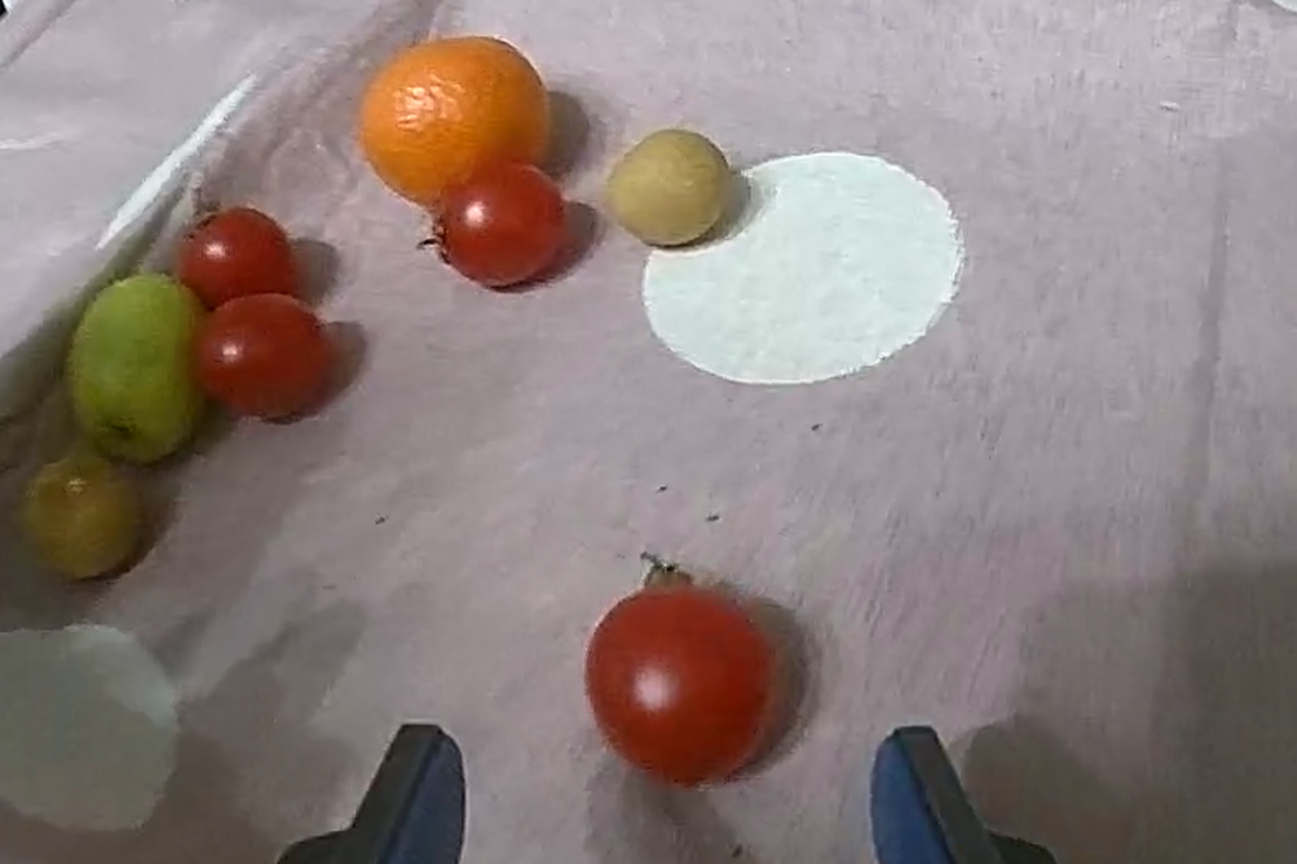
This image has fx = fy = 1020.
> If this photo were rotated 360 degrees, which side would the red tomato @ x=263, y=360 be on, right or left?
left
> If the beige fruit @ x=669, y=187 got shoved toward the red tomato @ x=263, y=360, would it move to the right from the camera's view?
no
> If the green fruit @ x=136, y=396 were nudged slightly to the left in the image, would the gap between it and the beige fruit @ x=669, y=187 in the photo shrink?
no
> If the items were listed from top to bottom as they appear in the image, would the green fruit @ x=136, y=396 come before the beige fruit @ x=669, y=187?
no
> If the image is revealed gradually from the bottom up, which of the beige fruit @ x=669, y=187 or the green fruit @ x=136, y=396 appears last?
the beige fruit
